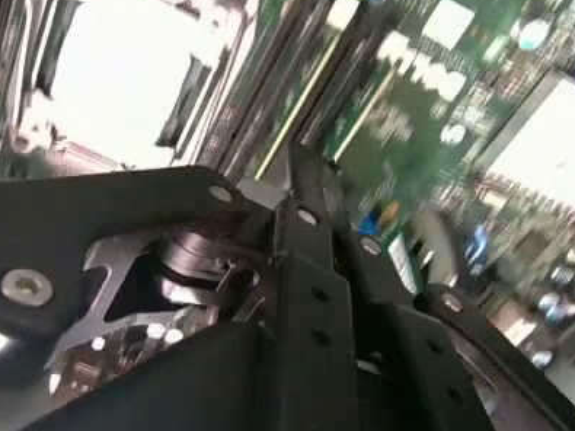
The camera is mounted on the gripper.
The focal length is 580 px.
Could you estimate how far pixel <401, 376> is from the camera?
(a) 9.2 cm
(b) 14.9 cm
a
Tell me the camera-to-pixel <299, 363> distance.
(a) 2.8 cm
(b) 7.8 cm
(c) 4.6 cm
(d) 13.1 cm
b
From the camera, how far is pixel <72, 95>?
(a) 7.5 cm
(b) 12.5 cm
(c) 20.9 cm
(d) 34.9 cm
c
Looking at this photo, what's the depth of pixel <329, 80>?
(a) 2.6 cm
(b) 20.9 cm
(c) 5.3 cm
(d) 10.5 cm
b
